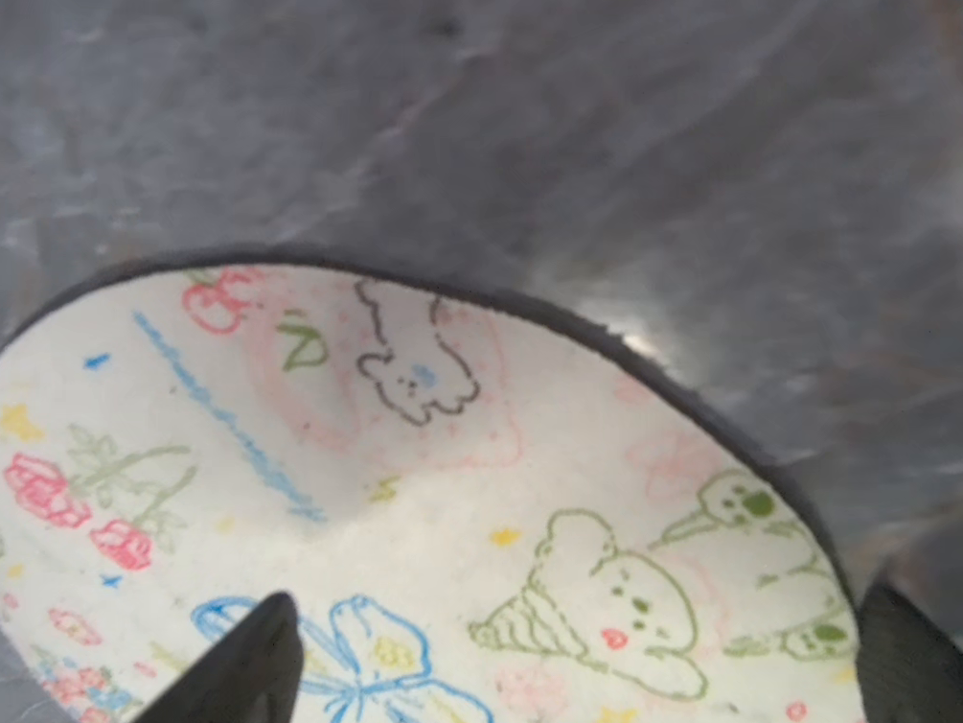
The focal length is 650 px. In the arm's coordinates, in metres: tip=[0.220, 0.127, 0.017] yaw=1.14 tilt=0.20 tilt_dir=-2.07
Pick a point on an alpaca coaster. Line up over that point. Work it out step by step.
Alpaca coaster: at (582, 684)
Where the gripper would land: (584, 592)
Gap right in the picture ≈ 0.000 m
Gap up in the picture ≈ -0.022 m
Picture right, in the arm's axes = (cos(yaw), sin(yaw)) = (cos(1.14), sin(1.14)) = (0.418, 0.909)
Picture up, in the arm's axes = (-sin(yaw), cos(yaw)) = (-0.909, 0.418)
Move = gap right · picture right + gap up · picture up = 0.000 · (0.418, 0.909) + (-0.022) · (-0.909, 0.418) = (0.020, -0.009) m
Goal = tip + move = (0.220, 0.127) + (0.020, -0.009) = (0.240, 0.118) m
Distance to move = √(0.020² + (-0.009)²) = 0.022 m
Lined up to begin with (within 0.02 m)? 0.022 ≥ 0.02, so no
